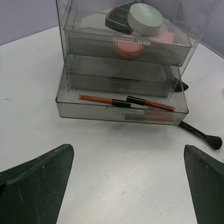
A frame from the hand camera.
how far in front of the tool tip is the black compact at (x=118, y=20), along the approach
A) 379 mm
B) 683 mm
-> A
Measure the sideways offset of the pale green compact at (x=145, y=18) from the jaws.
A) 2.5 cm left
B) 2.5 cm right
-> B
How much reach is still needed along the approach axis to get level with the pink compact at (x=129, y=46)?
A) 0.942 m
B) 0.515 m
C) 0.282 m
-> C
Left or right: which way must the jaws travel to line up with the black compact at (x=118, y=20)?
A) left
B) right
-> A
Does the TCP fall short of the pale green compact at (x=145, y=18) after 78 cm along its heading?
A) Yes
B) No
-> B
